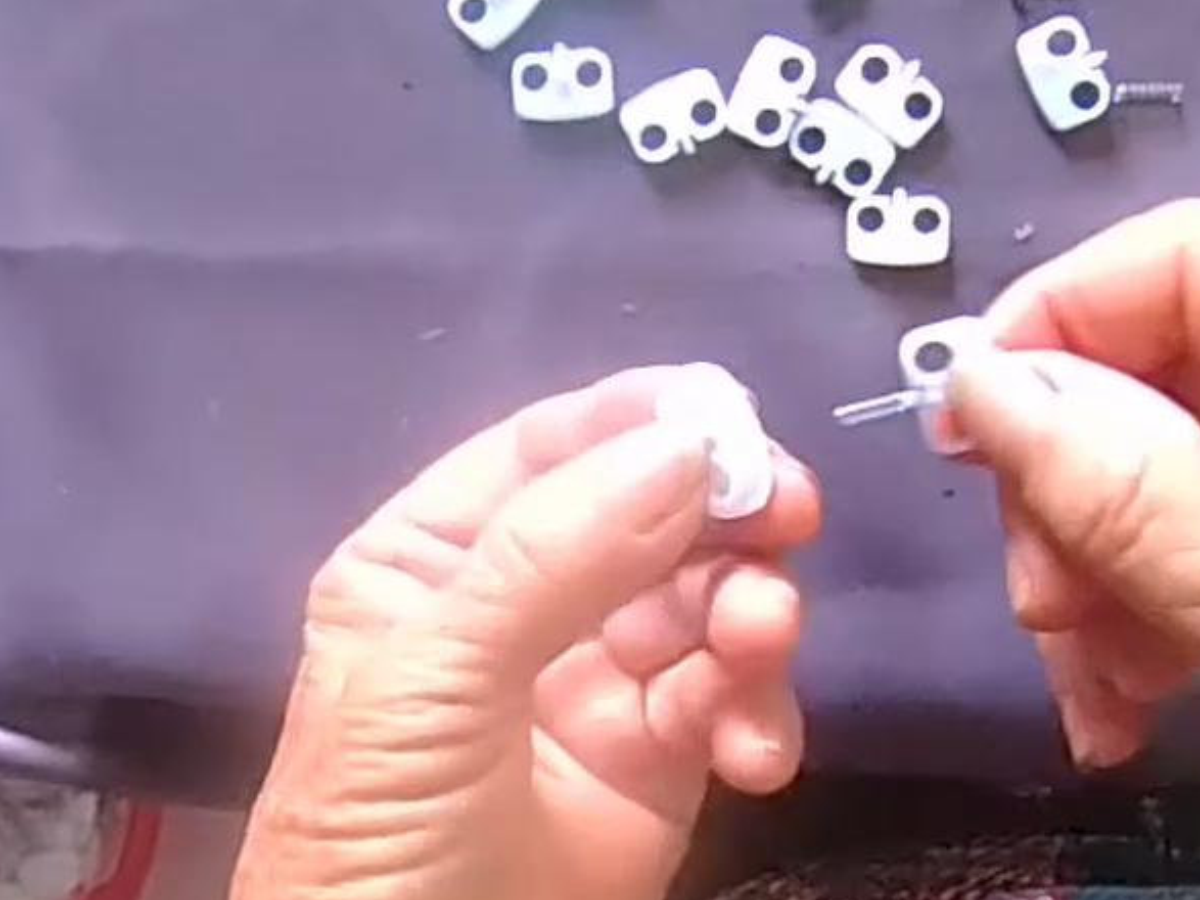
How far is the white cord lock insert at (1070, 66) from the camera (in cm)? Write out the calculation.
Edges: (1040, 21), (1091, 123)
Physical size ~ 2.0 cm
Size in pixels = sqrt((1091 - 1040)**2 + (123 - 21)**2) = 114 px
Focal length ~ 1420 px
Depth = focal length * physical size / size in pixels = 1420 * 2.0 / 114 = 24.9 cm
